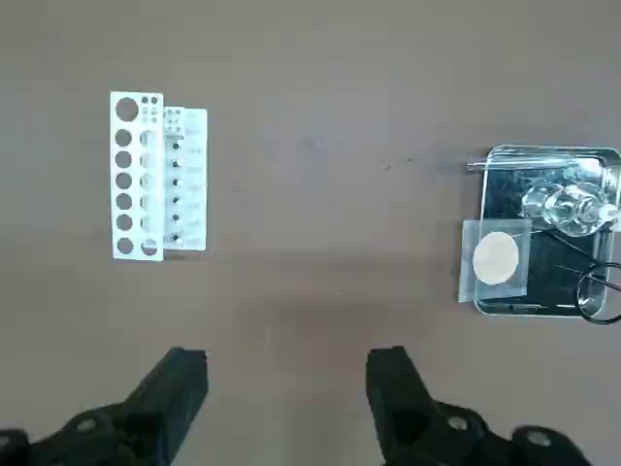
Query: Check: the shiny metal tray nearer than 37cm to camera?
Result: no
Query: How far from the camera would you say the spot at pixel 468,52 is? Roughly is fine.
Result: 55cm
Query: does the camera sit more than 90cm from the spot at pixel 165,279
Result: no
